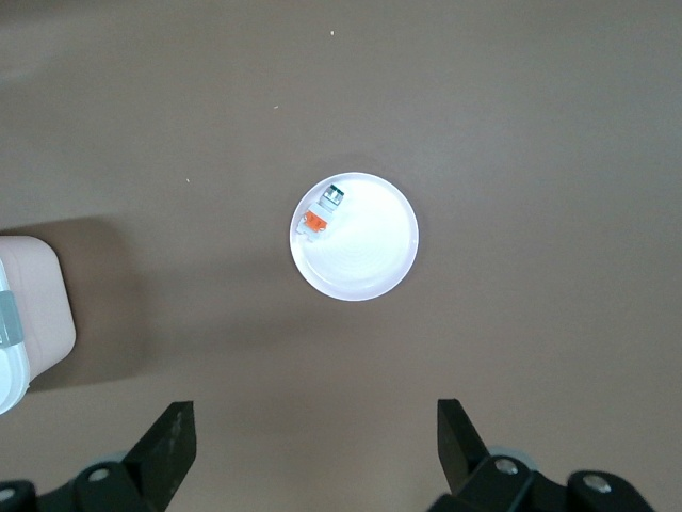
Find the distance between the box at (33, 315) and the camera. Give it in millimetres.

539

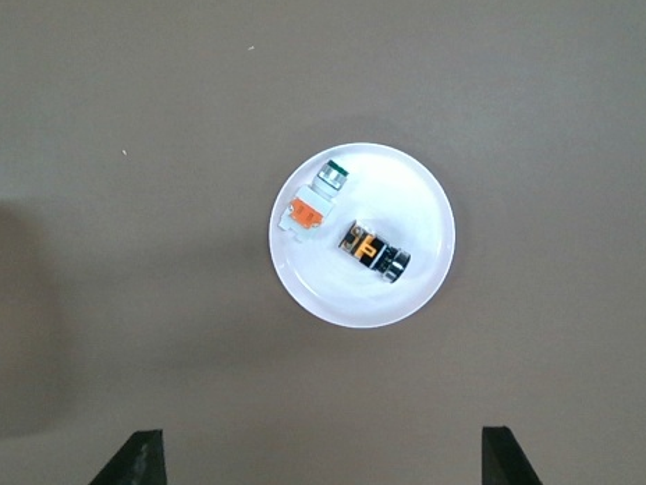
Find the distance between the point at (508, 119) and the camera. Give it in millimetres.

524

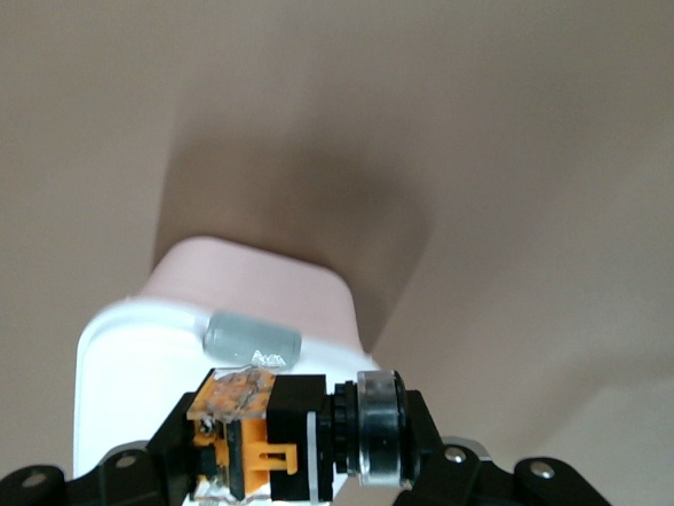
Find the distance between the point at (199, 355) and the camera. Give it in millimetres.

313

